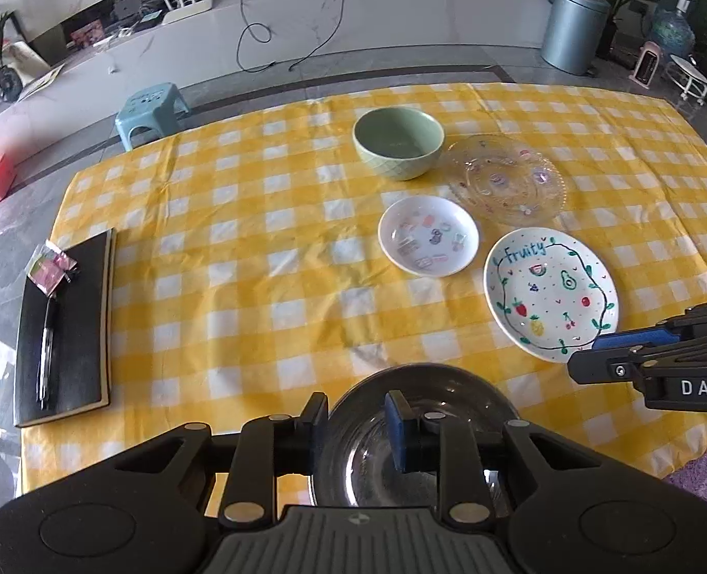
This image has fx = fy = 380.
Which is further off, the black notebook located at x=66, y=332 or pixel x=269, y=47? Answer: pixel x=269, y=47
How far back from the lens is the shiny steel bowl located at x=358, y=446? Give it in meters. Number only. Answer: 0.19
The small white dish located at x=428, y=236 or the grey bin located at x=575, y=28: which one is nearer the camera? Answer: small white dish
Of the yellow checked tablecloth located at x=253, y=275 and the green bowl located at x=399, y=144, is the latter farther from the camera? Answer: Yes.
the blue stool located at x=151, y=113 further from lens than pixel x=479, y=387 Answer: Yes.
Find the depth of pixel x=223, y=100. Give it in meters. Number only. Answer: 1.24
